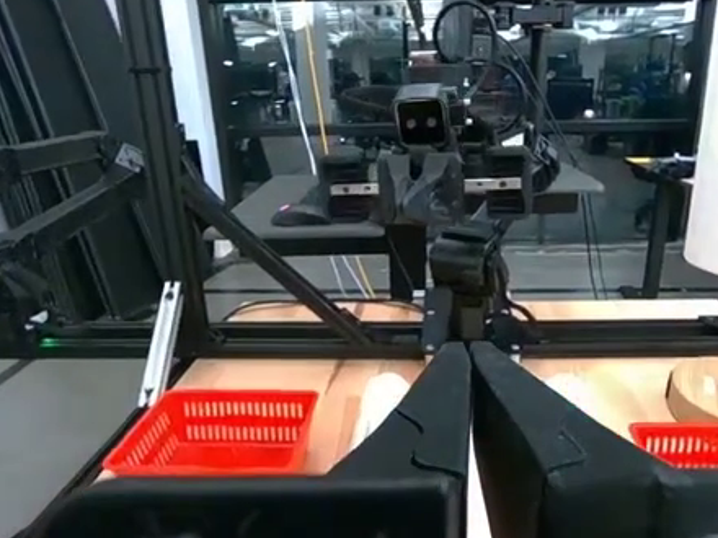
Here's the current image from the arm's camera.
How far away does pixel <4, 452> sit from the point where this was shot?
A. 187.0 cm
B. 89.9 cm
A.
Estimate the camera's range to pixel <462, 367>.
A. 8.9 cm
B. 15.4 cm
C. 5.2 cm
A.
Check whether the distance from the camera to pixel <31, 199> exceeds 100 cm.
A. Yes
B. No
A.
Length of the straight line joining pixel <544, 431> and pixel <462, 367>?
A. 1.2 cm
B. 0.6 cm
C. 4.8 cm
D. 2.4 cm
D.
